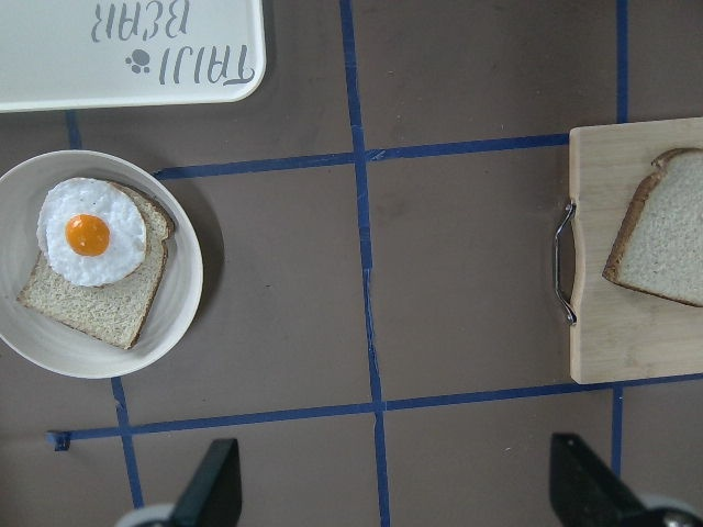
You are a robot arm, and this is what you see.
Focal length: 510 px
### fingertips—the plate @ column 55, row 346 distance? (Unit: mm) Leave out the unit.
411

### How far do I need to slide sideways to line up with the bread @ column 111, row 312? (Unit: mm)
227 left

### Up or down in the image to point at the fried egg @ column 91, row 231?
up

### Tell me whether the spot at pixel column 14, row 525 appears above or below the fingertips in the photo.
Below

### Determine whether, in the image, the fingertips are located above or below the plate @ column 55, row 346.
Below

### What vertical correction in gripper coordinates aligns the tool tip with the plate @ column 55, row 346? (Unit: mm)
50 down

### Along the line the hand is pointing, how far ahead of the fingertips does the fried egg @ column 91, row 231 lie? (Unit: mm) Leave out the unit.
273

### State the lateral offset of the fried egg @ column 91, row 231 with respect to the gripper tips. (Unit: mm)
232 left

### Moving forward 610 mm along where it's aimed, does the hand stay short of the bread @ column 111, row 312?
No

